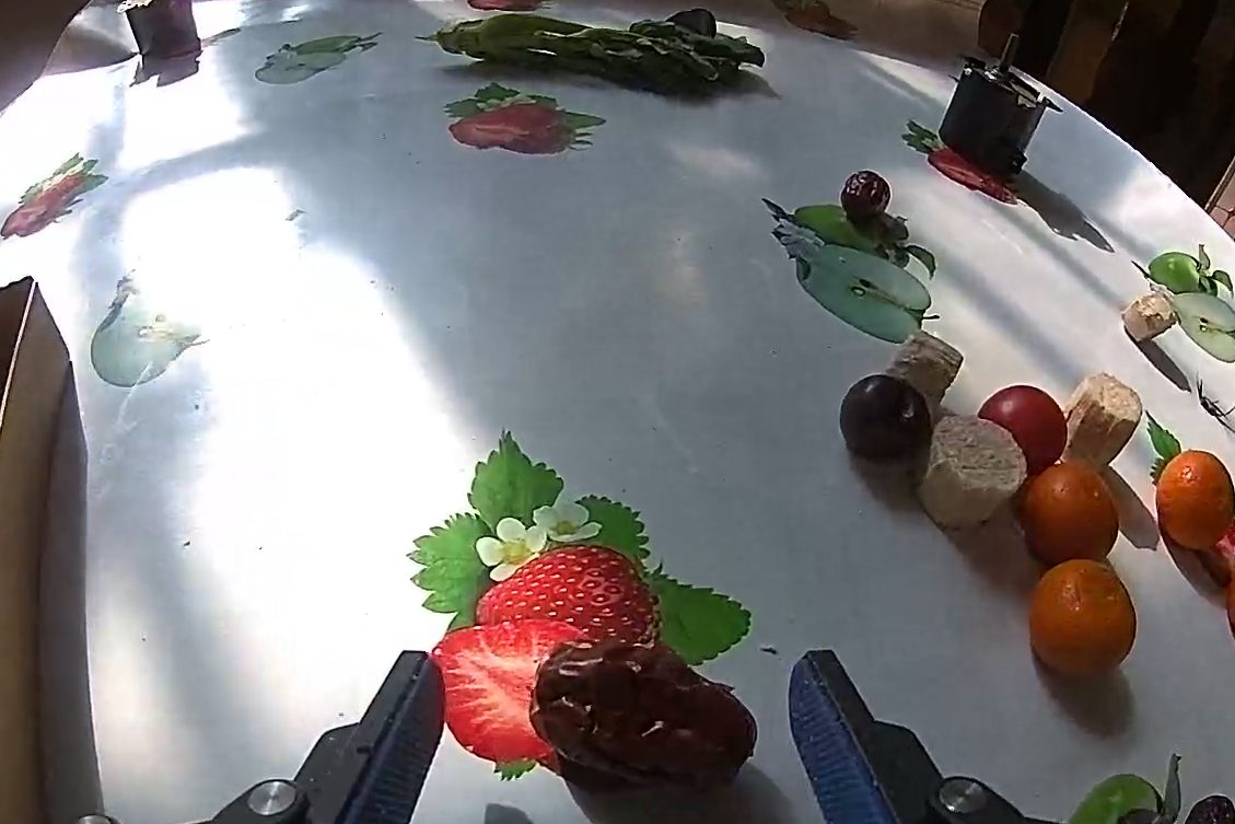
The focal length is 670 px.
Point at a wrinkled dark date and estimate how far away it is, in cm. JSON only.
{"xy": [624, 714], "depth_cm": 12.0}
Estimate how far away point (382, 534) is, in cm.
16.1
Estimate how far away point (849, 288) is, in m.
0.241
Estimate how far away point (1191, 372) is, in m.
0.258
